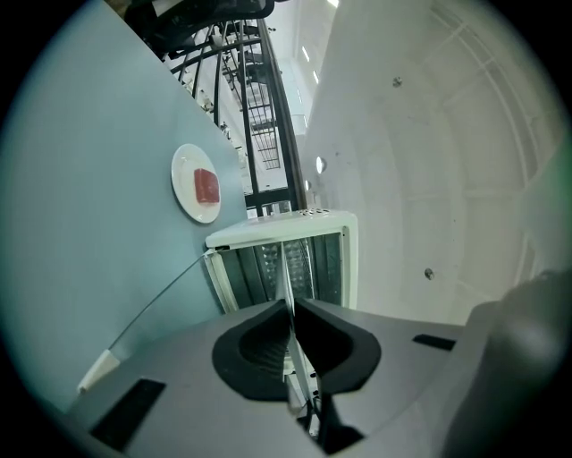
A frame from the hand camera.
Operator: Are the camera and the spot at pixel (387, 156) less than 100 centimetres apart?
Robot: no
Operator: Depth reading at the spot at pixel (380, 242) (centimetres)? No need to be exact.
Robot: ~331 centimetres
Operator: I want to know how far the spot at pixel (227, 249) is from the spot at pixel (383, 297). Give it in centimetres. No need to be exact.
Robot: ~449 centimetres
Operator: Estimate the distance from the camera to the spot at pixel (362, 219). Give it in centimetres. No need to be exact.
Robot: ~380 centimetres
Operator: The spot at pixel (352, 226) is how far from the camera (centimetres)? No need to be exact.
Robot: ~20 centimetres
